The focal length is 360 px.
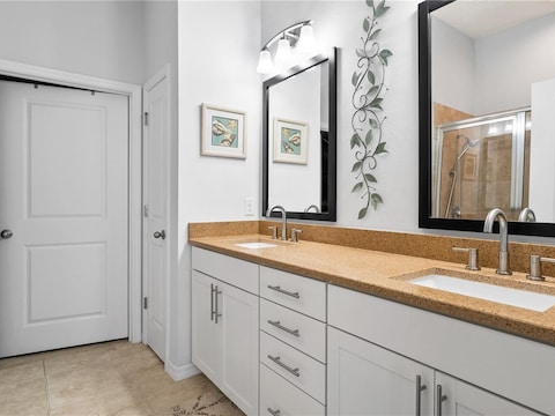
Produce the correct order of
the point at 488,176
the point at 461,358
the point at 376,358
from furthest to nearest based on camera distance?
the point at 488,176, the point at 376,358, the point at 461,358

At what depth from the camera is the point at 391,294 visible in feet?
3.28

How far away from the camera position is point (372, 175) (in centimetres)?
181

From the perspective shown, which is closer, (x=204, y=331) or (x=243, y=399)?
(x=243, y=399)

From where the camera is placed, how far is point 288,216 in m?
2.38

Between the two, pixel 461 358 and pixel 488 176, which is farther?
pixel 488 176

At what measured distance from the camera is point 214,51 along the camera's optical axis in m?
2.40

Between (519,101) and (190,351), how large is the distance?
2166 millimetres

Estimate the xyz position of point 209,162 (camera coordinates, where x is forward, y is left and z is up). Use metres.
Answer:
(2.38, 0.43, 0.30)

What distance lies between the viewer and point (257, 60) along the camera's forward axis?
261 centimetres

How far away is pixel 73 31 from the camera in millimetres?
2682

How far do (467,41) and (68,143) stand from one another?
104 inches

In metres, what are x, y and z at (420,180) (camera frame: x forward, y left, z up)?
(1.57, -0.63, 0.12)

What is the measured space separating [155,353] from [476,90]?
254cm

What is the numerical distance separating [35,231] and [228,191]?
1414 millimetres

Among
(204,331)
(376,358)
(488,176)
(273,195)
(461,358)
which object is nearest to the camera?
(461,358)

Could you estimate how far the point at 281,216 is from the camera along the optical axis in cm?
244

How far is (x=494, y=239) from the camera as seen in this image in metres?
1.35

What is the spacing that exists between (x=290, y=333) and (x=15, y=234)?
2.23m

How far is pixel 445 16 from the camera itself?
1.49 meters

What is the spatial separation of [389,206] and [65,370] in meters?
2.26

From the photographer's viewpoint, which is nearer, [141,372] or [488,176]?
[488,176]

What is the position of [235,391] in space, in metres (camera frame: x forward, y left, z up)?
(1.80, 0.20, -0.90)
